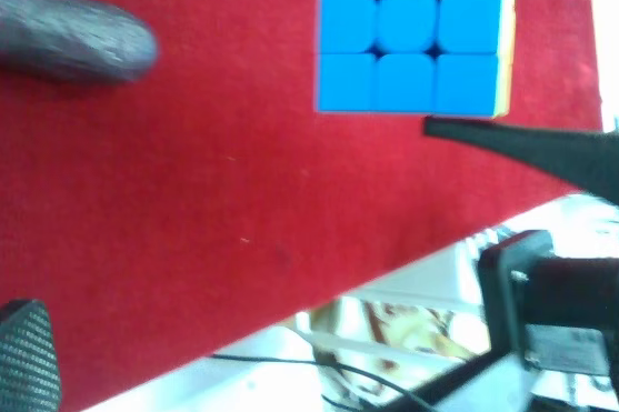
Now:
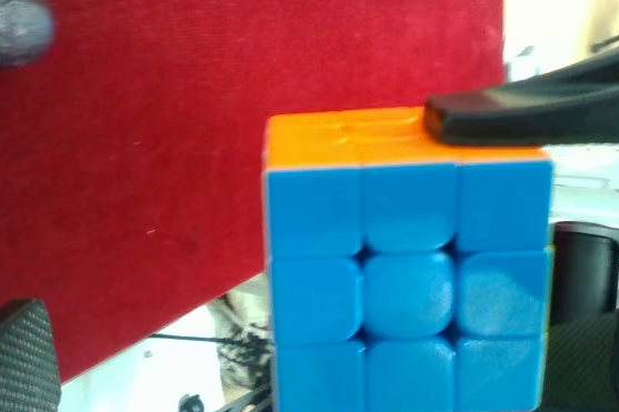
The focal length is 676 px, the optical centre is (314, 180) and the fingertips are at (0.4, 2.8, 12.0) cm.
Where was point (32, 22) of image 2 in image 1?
[138, 41]
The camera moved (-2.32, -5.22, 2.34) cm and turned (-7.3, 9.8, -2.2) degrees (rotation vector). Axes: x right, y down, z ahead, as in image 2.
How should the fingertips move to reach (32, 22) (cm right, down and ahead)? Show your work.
Match in image 1: (138, 41)
Lens distortion: small
Corrected for the turn = (138, 41) rotated by (7.3, -9.8, 2.2) degrees = (6, -74)
Parallax in y = -74 − 22 = -96 px
Pixels from centre = -74 − 180 = -254 px
Depth = (focal length × move down − pixels from centre × move ahead) / parallax = (676 × (-5.22) − (-254) × 2.34) / (-96) = (-3528.72 − (-594.36)) / (-96) = -2934.36 / (-96) = 30.6 cm
Right of the camera ≈ -12.6 cm
Down from the camera ≈ -7.0 cm
Offset = (right, down, depth) − fingertips = (-12.6, -7.0, 30.6) − (0.4, 2.8, 12.0) = (-13.0, -9.8, 18.6) cm
Would closing now pinch that exact spot? no
